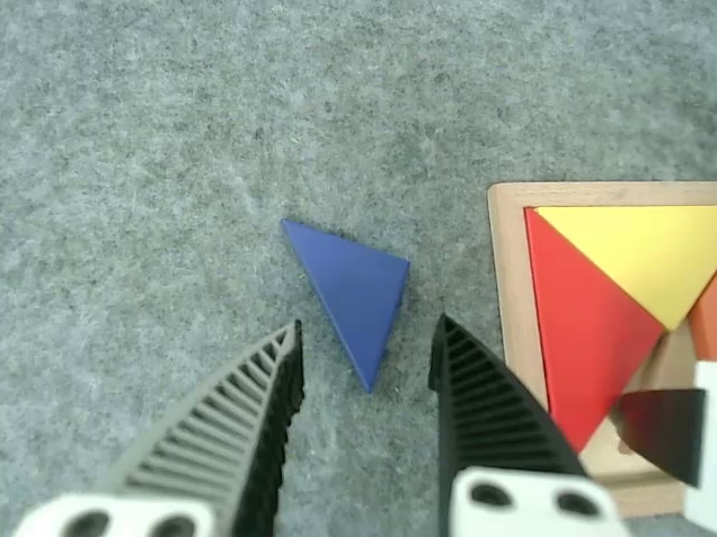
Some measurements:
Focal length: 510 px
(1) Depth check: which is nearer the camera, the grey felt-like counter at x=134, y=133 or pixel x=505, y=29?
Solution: Should be the grey felt-like counter at x=134, y=133.
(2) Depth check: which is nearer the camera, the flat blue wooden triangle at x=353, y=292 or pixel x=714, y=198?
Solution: Should be the flat blue wooden triangle at x=353, y=292.
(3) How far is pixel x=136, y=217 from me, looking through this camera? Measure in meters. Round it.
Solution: The depth is 0.18 meters.
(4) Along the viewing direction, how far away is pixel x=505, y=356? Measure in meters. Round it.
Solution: Close to 0.18 meters.
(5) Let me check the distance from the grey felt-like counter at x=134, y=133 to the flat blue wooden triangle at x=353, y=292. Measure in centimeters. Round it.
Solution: Straight line: 10 centimeters.
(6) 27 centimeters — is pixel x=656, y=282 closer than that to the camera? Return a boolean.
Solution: true
